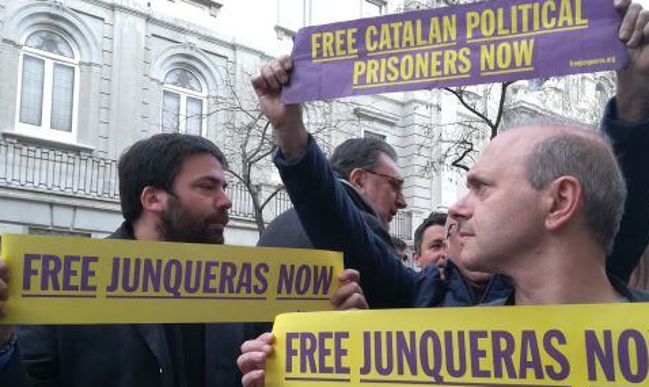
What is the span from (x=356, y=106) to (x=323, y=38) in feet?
53.2

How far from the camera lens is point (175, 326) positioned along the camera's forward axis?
2459mm

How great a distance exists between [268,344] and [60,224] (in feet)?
40.2

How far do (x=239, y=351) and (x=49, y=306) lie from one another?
739 millimetres

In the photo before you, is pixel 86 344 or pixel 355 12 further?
pixel 355 12

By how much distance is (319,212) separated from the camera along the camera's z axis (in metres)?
2.29

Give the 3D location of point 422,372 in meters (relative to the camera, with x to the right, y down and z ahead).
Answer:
(0.23, 0.42, 1.64)

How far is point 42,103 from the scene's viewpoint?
1365 cm

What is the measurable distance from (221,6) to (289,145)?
14780 millimetres

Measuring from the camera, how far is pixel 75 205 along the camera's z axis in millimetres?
13314

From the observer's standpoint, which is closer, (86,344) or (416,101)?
(86,344)

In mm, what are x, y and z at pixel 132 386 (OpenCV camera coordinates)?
(-610, 613, 2228)

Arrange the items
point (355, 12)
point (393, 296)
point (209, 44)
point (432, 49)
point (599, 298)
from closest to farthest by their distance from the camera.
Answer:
point (599, 298) < point (432, 49) < point (393, 296) < point (209, 44) < point (355, 12)

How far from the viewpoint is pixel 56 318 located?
1.92 meters

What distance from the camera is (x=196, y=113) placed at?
51.6 ft

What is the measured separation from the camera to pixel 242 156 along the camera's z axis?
14.4m

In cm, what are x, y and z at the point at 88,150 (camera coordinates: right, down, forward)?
(-457, -84, 1379)

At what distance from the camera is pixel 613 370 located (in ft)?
4.66

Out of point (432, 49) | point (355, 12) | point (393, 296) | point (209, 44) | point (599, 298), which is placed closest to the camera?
point (599, 298)

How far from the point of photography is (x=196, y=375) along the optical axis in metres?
2.40

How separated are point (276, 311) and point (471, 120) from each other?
1744 centimetres

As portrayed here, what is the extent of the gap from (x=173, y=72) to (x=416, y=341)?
14590 millimetres
